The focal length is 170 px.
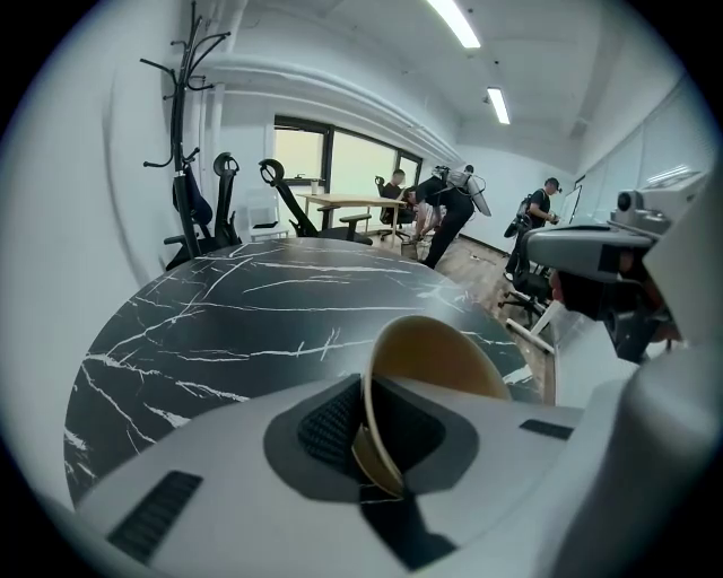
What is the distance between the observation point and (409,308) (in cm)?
29.2

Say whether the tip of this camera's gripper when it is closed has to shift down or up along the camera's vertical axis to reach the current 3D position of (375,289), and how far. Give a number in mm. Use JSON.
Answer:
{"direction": "up", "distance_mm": 53}

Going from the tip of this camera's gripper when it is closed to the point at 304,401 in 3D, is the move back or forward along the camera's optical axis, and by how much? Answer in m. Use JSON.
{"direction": "back", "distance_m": 0.041}

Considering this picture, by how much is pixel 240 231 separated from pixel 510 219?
5.163 metres

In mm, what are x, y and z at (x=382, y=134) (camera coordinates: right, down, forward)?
(387, -2737, 2376)

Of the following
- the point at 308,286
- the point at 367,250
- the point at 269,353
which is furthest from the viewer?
the point at 367,250

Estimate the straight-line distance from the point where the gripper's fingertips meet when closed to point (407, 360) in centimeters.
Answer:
3.4

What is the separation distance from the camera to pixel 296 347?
0.653ft

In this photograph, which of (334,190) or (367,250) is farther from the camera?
(334,190)

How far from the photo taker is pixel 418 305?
0.303 meters

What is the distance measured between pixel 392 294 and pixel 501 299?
2.255 m

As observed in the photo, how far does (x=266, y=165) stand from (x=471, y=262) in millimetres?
3174

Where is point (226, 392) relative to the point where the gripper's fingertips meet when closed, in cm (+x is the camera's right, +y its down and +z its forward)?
(-14.8, 5.4, 2.4)

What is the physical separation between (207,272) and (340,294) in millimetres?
324

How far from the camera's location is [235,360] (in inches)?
6.56

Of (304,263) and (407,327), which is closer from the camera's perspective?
(407,327)

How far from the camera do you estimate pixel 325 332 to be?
0.742ft

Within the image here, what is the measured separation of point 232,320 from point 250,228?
1868 millimetres

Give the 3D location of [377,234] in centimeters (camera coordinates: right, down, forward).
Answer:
(34.9, -110.8, 330.2)

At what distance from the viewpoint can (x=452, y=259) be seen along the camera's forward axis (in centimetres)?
269.2

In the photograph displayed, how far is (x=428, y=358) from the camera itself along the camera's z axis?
131mm

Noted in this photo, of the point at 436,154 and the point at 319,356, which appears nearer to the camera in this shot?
the point at 319,356

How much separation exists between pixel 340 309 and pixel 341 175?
2957mm

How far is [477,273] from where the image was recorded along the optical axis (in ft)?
7.647

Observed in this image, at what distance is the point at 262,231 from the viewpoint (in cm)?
158.2

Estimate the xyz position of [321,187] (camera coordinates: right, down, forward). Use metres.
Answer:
(-0.622, -1.622, 2.441)

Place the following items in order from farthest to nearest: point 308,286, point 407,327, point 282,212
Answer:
point 282,212, point 308,286, point 407,327
